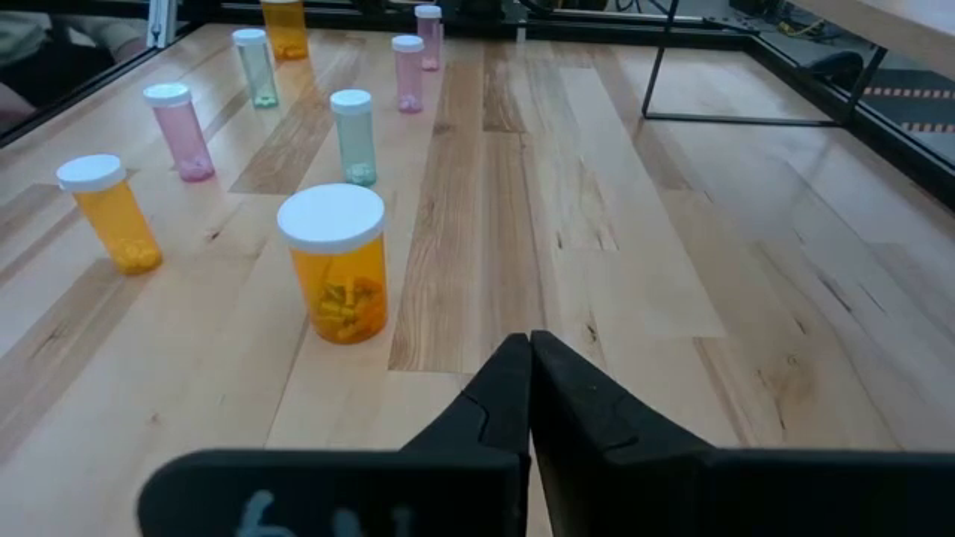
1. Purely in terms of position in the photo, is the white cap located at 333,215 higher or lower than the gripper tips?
In the photo, the white cap located at 333,215 appears higher than the gripper tips.
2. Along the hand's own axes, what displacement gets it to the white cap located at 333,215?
Move the gripper 3.0in left, 0.2in up and 4.1in forward.
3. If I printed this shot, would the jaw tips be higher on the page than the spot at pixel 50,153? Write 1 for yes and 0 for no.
0.
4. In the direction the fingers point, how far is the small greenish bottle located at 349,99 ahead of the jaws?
9.2in or so.
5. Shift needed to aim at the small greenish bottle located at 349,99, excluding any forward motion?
3.9in left and 2.0in up should do it.
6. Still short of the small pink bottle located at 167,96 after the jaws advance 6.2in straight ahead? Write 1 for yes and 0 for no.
1
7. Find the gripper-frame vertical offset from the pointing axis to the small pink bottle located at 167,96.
I'd say 2.1in up.
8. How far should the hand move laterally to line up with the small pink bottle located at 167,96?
About 8.4in left, I think.
